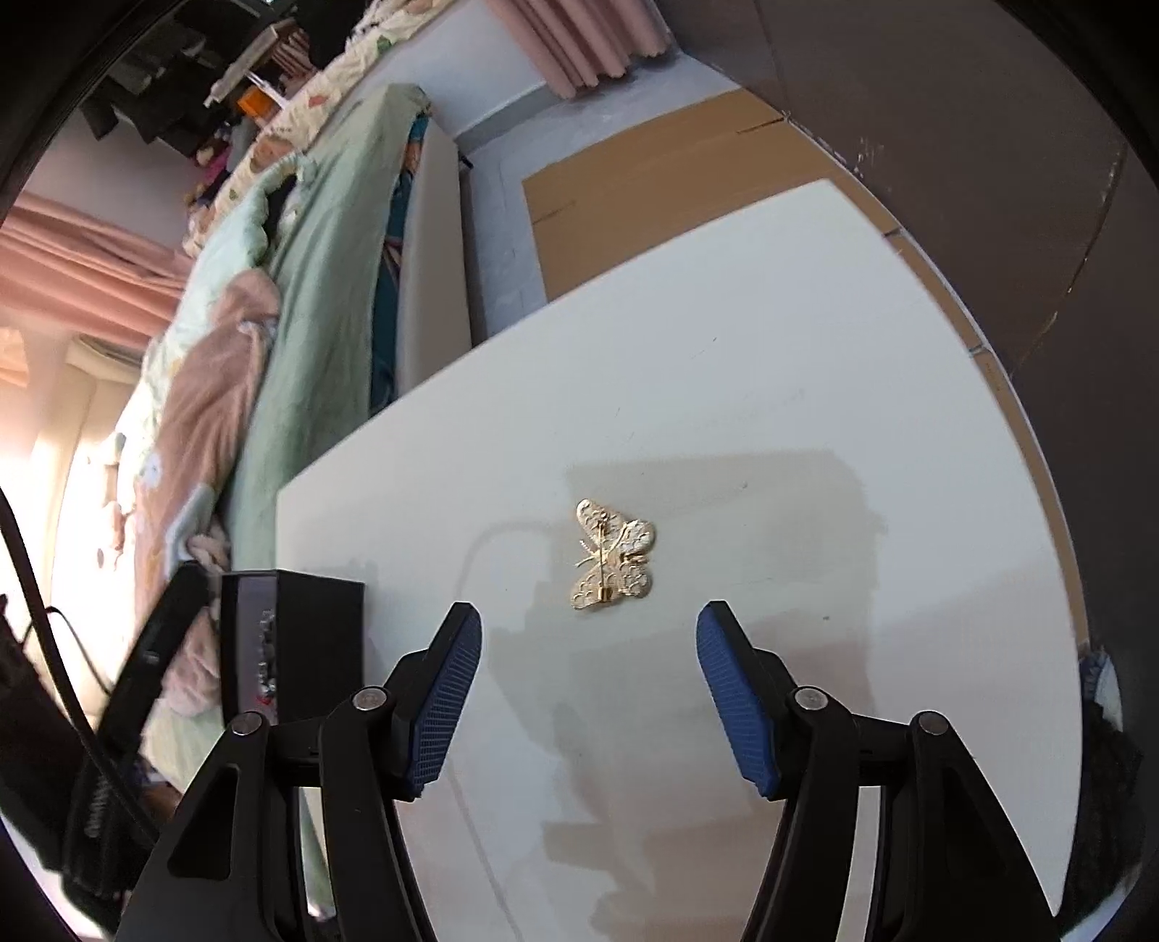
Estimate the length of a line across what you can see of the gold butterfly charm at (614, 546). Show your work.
Physical size ≈ 3.5 cm
Endpoints: (611, 602), (616, 512)
Size in the image = √((616 - 611)² + (602 - 512)²) = 90 px
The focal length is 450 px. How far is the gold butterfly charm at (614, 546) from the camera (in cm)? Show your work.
Depth = focal length × physical size / size in the image = 450 × 3.5 / 90 = 17.5 cm
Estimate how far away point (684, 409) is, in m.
0.169
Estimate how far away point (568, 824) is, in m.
0.152
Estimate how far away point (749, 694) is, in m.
0.078
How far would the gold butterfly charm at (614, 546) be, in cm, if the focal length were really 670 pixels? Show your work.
Depth = focal length × physical size / size in the image = 670 × 3.5 / 90 = 26.1 cm
